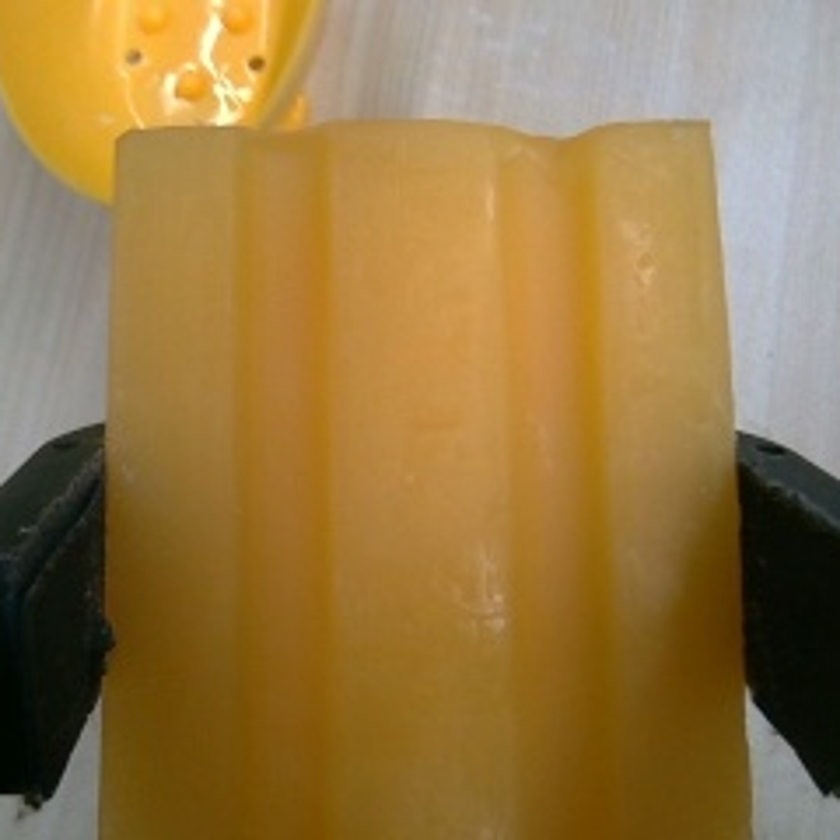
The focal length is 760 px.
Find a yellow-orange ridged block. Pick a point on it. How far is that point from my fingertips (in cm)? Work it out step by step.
Where the fingertips would meet: pixel (404, 470), depth ≈ 11.4 cm
Yellow-orange ridged block: pixel (425, 572), depth ≈ 7.6 cm
Forward = object depth - fingertip depth = 7.6 - 11.4 = -3.8 cm
Right of the fingertips ≈ -0.1 cm
Down from the fingertips ≈ 0.8 cm
Straight-line distance = √(forward² + right² + down²) = √((-3.8)² + (-0.1)² + 0.8²) = 3.9 cm
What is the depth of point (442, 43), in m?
0.212
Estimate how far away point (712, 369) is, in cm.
7.9
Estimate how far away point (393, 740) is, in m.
0.075
